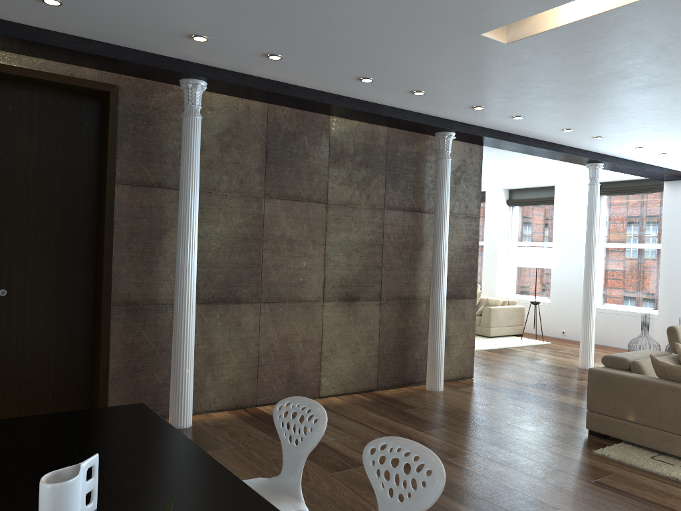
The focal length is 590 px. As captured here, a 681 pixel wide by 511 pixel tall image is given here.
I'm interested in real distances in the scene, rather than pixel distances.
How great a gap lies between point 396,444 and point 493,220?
437 inches

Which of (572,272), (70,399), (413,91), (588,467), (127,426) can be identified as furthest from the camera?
(572,272)

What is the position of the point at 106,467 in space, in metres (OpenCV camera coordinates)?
(-0.83, 0.75, 2.09)

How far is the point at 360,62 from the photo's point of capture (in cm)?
458

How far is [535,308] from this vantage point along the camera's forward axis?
10863 mm

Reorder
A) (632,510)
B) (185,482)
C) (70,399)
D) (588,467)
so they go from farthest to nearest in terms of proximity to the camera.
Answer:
(70,399)
(588,467)
(632,510)
(185,482)

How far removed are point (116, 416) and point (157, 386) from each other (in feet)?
8.15

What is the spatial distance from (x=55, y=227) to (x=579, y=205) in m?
9.29

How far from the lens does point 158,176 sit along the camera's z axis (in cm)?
504

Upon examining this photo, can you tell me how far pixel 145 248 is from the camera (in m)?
5.00

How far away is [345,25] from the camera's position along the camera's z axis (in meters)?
3.84

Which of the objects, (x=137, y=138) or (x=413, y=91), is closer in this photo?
(x=137, y=138)

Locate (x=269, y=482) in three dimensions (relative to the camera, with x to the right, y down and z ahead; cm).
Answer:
(-33, 106, 275)

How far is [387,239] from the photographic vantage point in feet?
21.4

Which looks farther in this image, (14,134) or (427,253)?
(427,253)

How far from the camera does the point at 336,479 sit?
155 inches

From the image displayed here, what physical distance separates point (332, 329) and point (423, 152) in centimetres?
231

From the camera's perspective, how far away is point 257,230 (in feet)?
18.3

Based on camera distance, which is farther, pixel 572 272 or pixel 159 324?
pixel 572 272

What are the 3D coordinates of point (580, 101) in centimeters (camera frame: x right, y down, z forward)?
(222, -142, 546)

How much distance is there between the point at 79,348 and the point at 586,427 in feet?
14.5

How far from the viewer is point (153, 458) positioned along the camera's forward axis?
86.5 inches

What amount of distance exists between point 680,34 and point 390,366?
4191mm
